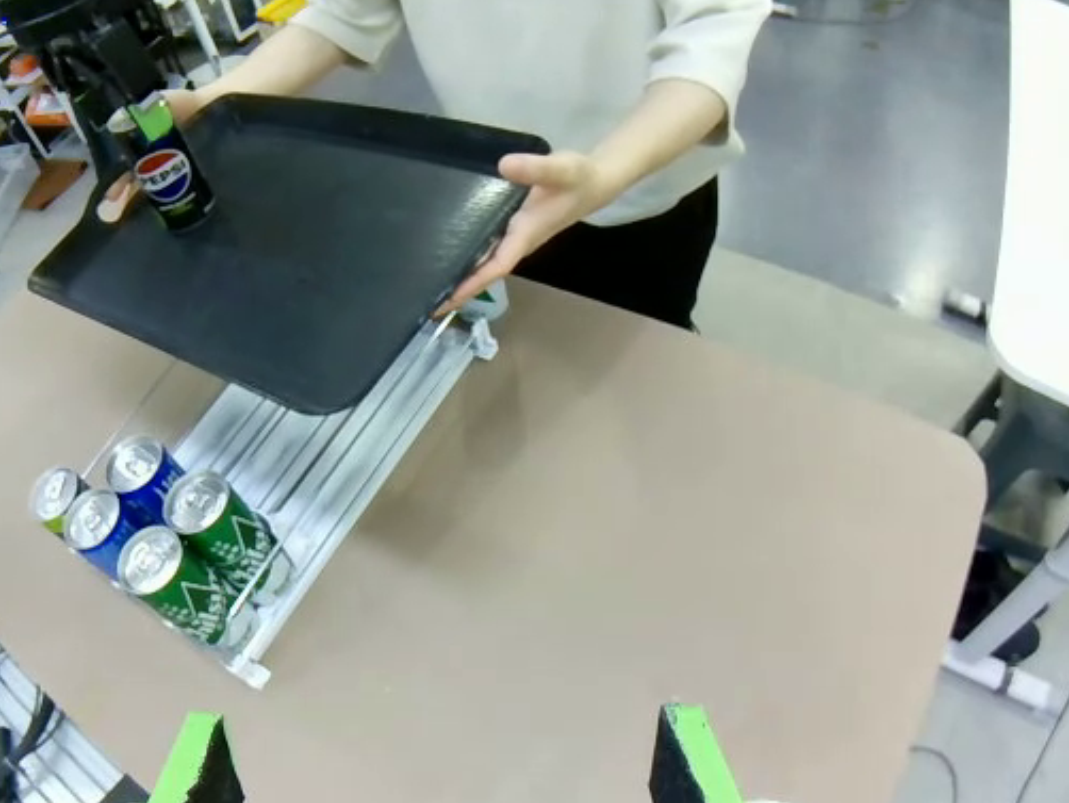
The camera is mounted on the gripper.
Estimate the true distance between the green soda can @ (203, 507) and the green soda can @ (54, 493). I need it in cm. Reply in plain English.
Between the green soda can @ (203, 507) and the green soda can @ (54, 493), the distance is 16.8 centimetres.
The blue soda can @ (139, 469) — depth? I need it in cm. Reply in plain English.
The range from the camera to the blue soda can @ (139, 469) is 54.2 centimetres.
